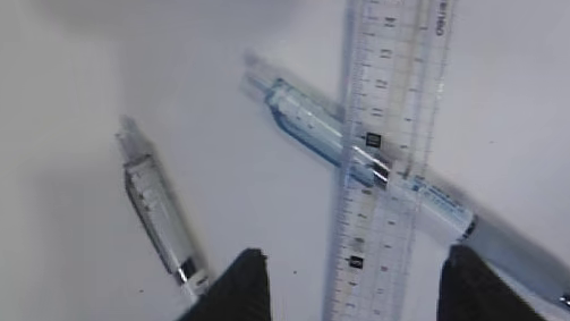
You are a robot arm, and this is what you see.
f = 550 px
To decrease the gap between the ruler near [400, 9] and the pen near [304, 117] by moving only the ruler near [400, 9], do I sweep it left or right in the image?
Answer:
left
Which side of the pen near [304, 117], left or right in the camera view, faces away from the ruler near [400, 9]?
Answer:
left
